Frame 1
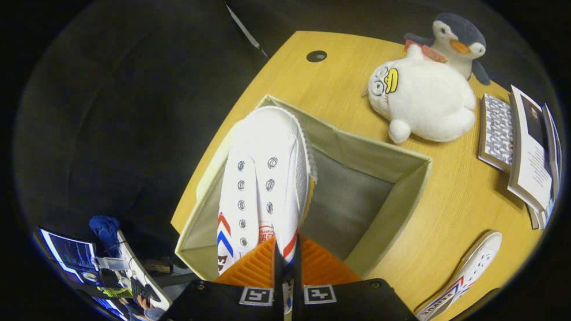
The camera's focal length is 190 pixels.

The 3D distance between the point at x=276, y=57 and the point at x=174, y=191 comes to 77.2 cm.
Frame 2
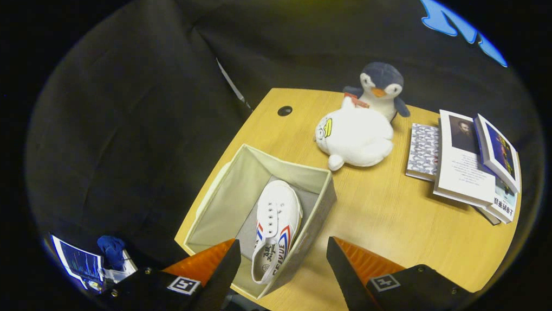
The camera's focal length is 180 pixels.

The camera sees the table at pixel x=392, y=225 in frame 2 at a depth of 29.2 cm.
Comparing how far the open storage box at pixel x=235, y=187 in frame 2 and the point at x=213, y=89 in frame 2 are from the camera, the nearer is the open storage box at pixel x=235, y=187 in frame 2.
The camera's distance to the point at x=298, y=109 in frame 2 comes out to 61.4 cm.
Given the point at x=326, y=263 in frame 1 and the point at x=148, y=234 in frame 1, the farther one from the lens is the point at x=148, y=234 in frame 1.
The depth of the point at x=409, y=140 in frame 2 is 39.2 cm.
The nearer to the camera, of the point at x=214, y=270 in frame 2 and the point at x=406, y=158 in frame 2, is the point at x=214, y=270 in frame 2.
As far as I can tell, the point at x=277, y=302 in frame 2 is 26.4 cm from the camera.
